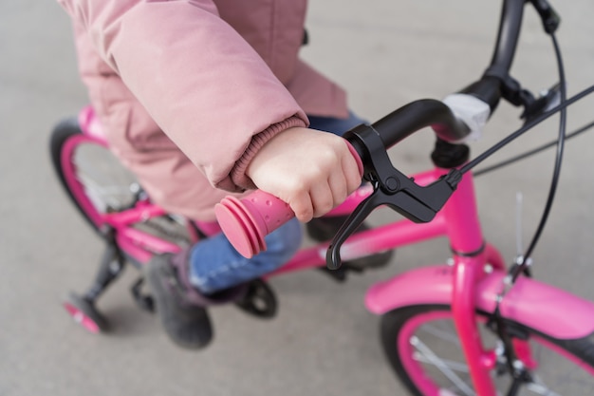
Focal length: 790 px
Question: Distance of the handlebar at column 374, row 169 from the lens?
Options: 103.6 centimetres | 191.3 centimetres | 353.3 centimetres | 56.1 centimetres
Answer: 56.1 centimetres

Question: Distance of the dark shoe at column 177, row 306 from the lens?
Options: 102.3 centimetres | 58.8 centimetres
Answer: 102.3 centimetres

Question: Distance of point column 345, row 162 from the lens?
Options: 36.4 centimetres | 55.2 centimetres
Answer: 55.2 centimetres

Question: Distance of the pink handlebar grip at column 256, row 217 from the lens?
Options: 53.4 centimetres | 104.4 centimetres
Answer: 53.4 centimetres

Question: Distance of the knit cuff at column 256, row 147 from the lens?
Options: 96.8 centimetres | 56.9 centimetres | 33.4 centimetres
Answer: 56.9 centimetres

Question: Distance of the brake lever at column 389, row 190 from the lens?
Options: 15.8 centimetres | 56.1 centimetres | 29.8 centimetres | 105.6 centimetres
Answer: 56.1 centimetres

